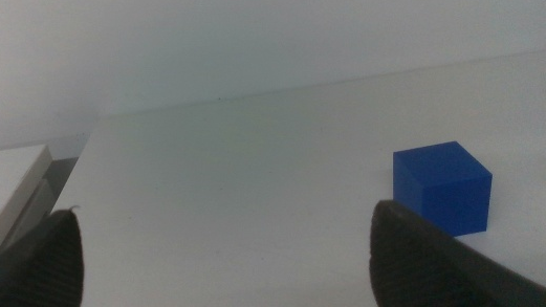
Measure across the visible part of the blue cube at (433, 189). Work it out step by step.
True size ≈ 7.0 cm
Edges: (393, 189), (490, 189)
Size in the image = 490 - 393 = 97 px
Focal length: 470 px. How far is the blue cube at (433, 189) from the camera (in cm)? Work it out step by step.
Distance from the camera = focal length * true size / size in the image = 470 * 7.0 / 97 = 33.9 cm
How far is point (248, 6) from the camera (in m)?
0.589
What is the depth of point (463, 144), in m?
0.456
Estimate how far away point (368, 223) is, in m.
0.384
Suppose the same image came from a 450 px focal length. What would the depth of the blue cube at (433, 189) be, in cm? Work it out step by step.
Distance from the camera = focal length * true size / size in the image = 450 * 7.0 / 97 = 32.5 cm
